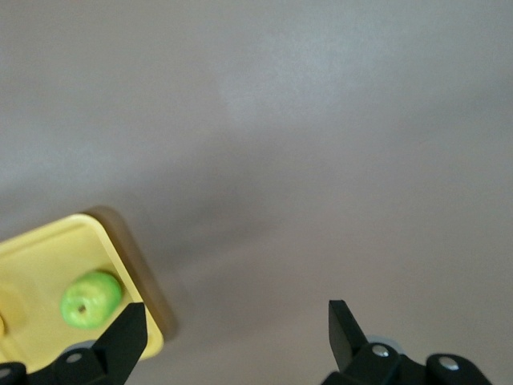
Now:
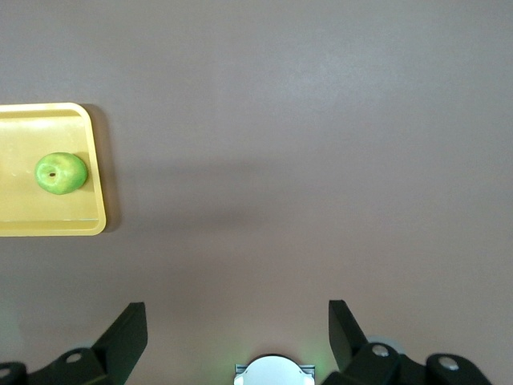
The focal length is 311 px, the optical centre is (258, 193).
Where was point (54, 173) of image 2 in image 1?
[84, 306]
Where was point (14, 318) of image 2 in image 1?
out of view
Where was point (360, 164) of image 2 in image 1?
[452, 166]
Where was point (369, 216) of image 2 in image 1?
[484, 225]
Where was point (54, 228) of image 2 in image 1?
hidden
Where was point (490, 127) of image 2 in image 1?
out of view
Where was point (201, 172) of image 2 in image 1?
[254, 241]
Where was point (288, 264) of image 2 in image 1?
[395, 312]
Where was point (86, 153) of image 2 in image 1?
[110, 264]
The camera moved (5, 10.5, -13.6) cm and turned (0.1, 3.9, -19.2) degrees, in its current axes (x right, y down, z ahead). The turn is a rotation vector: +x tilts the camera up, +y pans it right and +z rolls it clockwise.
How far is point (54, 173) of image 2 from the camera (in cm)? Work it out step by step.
Match in image 1: (84, 306)
Lens distortion: small
Corrected for the turn = (84, 306) rotated by (-0.1, -3.9, 19.2) degrees = (26, 242)
Shift in y = 242 − 173 = 69 px
Pixels from centre = 242 − 193 = 49 px
Depth = (focal length × move down − pixels from centre × move ahead) / shift = (311 × 10.5 − 49 × (-13.6)) / 69 = (3265.5 − (-666.4)) / 69 = 3931.9 / 69 = 57.0 cm
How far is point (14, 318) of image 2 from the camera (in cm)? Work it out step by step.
Match in image 1: out of view, so can't triangulate
Depth ≈ 73.5 cm
